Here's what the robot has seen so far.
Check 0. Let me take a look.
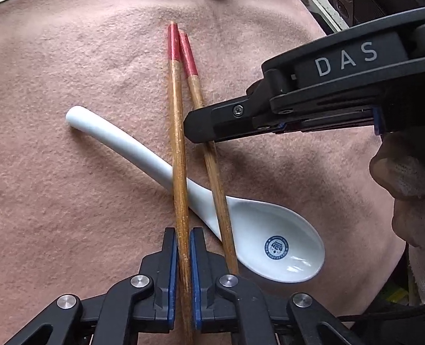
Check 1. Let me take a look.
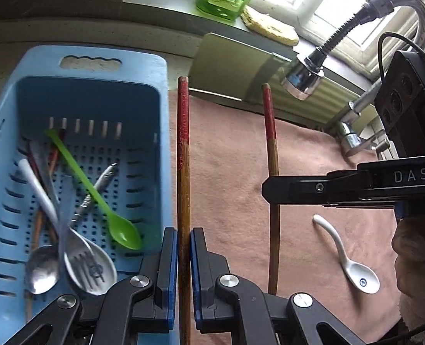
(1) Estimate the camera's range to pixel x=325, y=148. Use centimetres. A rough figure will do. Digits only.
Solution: 41
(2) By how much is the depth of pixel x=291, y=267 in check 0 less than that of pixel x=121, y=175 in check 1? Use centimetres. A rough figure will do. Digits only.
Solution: 13
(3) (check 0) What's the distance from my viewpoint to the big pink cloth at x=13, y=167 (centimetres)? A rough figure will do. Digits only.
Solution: 10
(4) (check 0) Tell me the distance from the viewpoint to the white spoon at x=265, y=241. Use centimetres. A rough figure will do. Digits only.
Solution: 13
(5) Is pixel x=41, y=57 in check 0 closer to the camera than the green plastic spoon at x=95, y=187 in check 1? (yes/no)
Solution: Yes.
